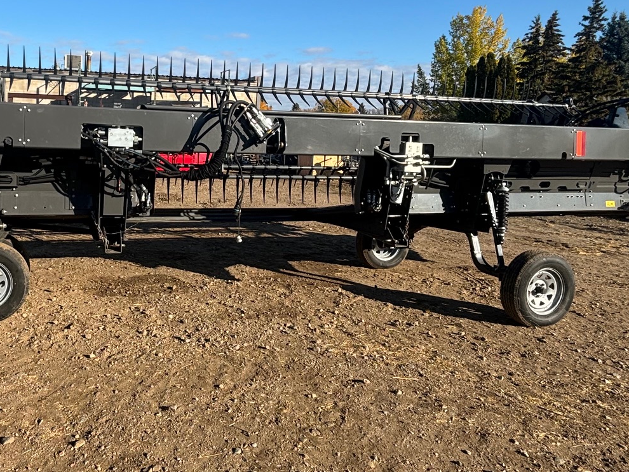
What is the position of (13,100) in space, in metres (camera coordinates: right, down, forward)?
(-3.56, -1.60, 6.31)

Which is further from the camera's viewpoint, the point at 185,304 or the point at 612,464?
the point at 185,304

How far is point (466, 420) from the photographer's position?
3759 mm

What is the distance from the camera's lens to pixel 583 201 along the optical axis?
263 inches

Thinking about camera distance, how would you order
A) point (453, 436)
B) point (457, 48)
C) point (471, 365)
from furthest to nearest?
point (457, 48), point (471, 365), point (453, 436)

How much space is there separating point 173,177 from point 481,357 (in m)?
2.72

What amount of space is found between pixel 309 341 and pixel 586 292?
12.6 ft

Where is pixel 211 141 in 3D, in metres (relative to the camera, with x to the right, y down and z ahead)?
(-0.83, -0.75, 4.58)

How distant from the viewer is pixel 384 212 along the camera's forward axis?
5527 millimetres

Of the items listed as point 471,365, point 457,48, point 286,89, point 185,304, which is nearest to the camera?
point 471,365

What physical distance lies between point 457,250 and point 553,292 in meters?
3.45

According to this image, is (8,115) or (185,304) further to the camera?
(185,304)

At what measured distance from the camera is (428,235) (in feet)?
34.9

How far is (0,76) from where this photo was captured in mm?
5537

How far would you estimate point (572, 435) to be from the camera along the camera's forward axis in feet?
12.3

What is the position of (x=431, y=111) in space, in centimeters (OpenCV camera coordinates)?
(153, -176, 852)

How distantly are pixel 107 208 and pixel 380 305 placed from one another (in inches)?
107

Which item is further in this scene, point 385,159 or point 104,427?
point 385,159

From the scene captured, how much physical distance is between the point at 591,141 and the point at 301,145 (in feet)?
9.47

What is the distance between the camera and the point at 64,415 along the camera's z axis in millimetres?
3189

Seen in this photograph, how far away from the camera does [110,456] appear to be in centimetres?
288

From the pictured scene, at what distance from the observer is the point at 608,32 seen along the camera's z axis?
54.5m

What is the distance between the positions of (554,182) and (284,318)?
3.20 meters
